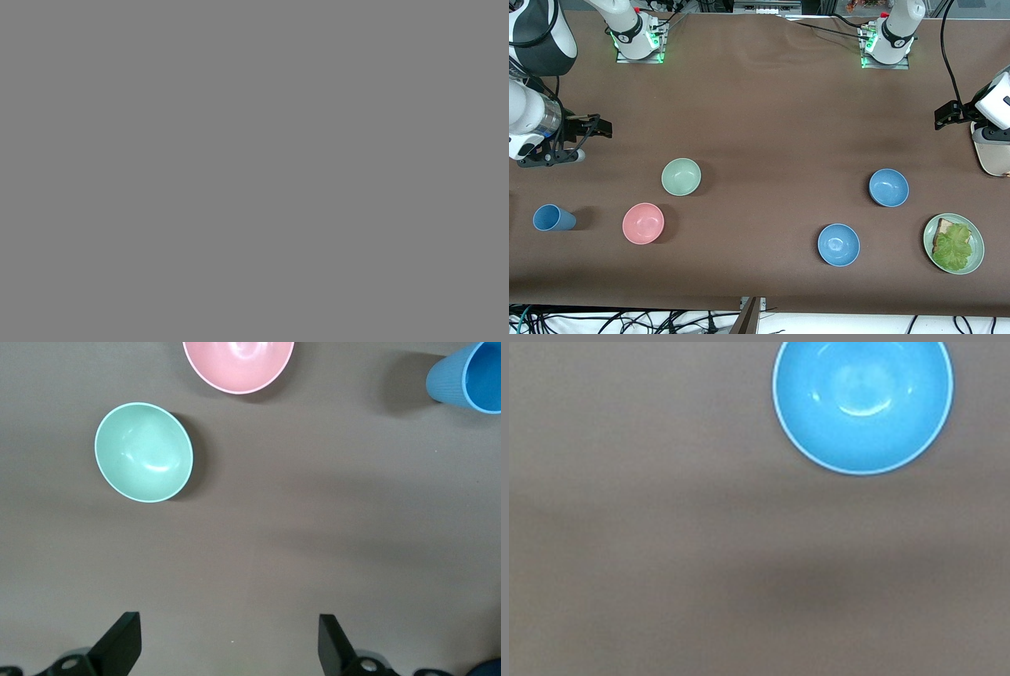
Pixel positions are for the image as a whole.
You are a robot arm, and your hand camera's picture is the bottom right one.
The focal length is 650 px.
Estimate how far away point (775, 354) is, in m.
0.534
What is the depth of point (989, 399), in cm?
53.7
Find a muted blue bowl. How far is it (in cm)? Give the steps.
Location: (863, 382)
Edge pixels: (772, 386), (953, 386)
Size in the image = 953 - 772 = 181 px
Real size ≈ 13.9 cm
Depth = focal length × real size / size in the image = 650 × 13.9 / 181 = 49.9 cm
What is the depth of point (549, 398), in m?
0.542
